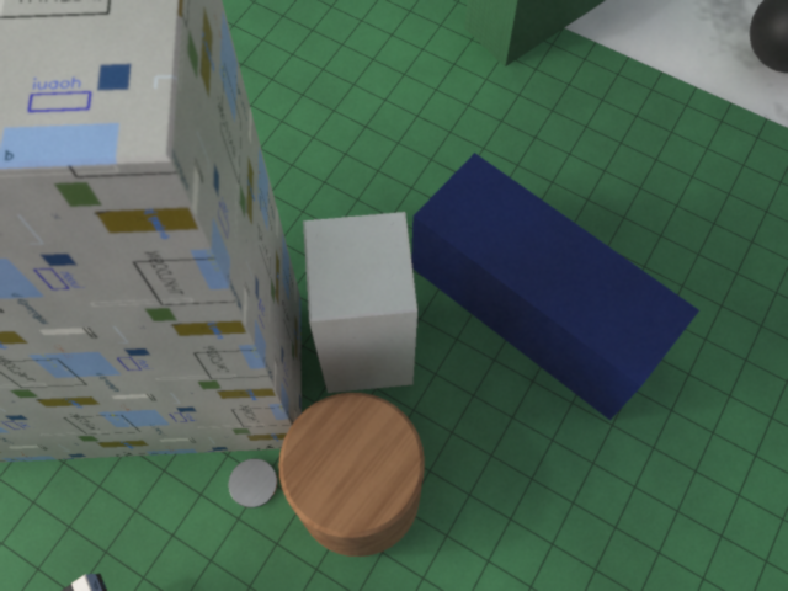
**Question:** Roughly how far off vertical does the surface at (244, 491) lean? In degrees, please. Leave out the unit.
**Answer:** 90

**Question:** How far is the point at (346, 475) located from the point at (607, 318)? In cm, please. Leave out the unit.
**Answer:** 11

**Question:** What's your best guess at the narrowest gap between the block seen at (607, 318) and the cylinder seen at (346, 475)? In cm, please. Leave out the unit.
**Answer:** 7

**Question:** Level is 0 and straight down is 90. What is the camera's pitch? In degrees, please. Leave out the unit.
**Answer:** 66

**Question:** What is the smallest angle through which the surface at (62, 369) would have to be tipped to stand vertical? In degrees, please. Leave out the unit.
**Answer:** 0

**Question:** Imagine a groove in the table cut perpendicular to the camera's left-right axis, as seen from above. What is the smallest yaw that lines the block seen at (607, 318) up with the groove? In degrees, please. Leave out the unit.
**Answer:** 49

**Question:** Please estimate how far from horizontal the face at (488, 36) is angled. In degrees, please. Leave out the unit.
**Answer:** 90

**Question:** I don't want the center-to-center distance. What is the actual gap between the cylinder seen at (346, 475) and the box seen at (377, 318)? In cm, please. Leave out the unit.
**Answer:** 2

